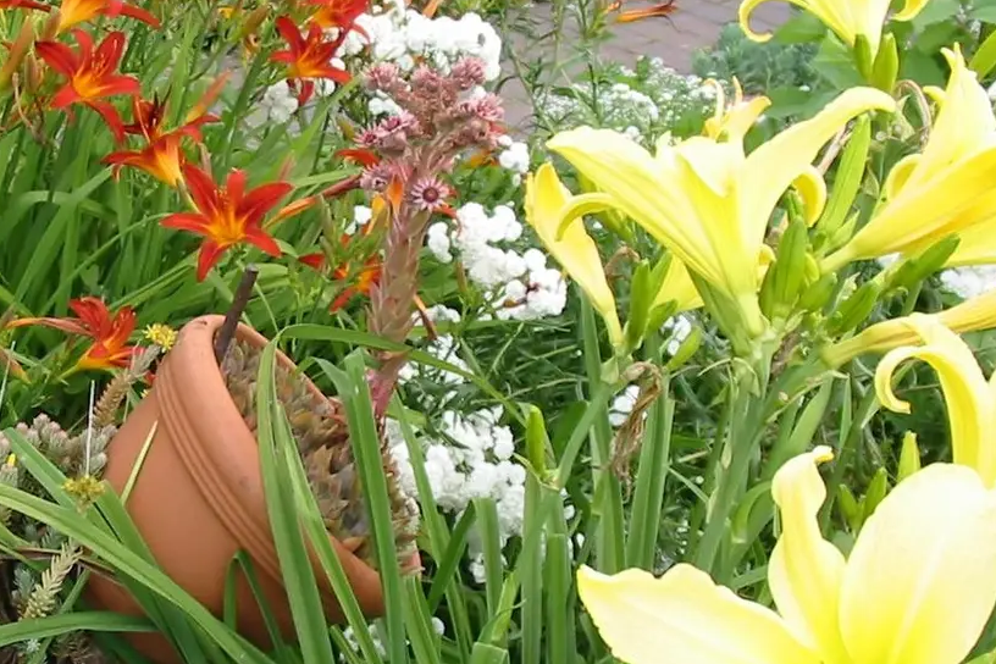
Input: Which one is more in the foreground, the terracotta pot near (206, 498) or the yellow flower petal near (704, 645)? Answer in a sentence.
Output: Checking the terracotta pot near (206, 498) against the yellow flower petal near (704, 645), the one with less depth is the yellow flower petal.
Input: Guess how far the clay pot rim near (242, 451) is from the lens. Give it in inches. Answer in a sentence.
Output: The camera is separated from the clay pot rim near (242, 451) by 39 inches.
